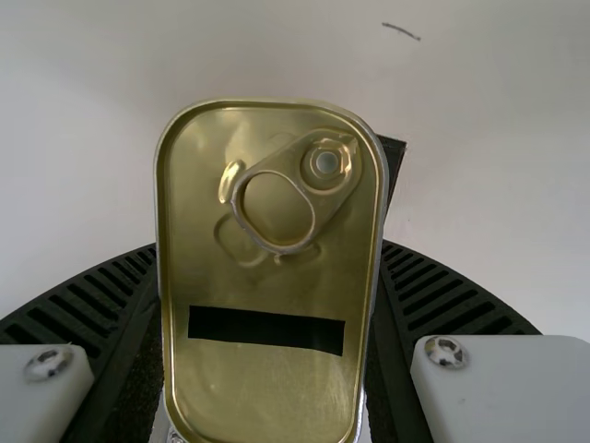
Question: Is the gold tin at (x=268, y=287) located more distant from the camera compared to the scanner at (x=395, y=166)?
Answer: no

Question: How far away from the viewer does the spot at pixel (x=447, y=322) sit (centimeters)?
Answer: roughly 8.0 centimeters

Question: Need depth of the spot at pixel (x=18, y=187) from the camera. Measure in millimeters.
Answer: roughly 215 millimeters

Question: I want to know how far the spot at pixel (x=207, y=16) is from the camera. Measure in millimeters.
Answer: roughly 196 millimeters

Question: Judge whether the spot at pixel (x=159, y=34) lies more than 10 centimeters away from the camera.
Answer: yes

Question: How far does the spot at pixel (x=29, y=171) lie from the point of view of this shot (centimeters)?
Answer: roughly 21.3 centimeters

